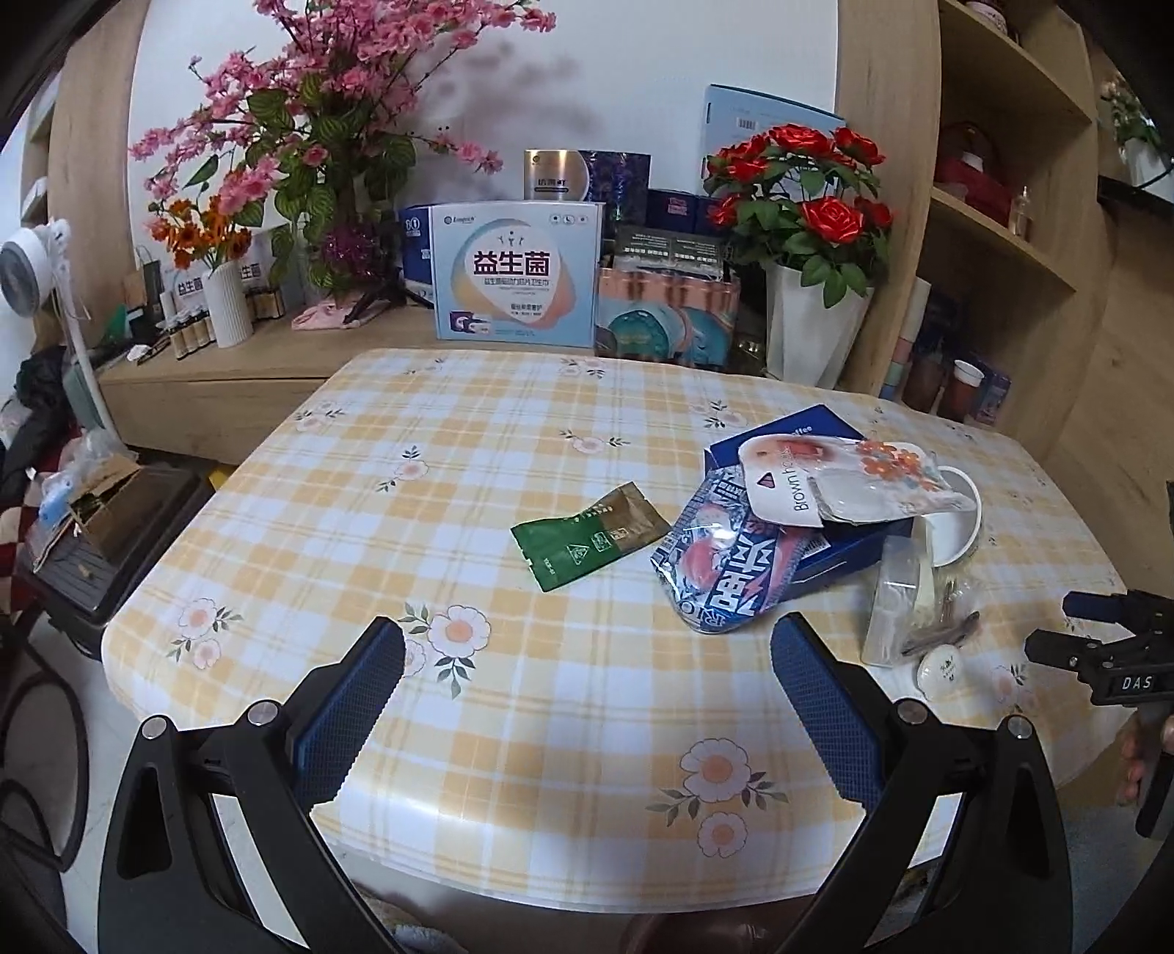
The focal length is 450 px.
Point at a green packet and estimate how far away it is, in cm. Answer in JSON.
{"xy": [564, 548], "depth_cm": 31.2}
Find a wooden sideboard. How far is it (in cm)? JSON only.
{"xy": [218, 402], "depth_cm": 72.5}
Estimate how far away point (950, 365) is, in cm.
61.0
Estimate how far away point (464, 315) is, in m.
0.698
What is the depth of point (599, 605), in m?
0.290
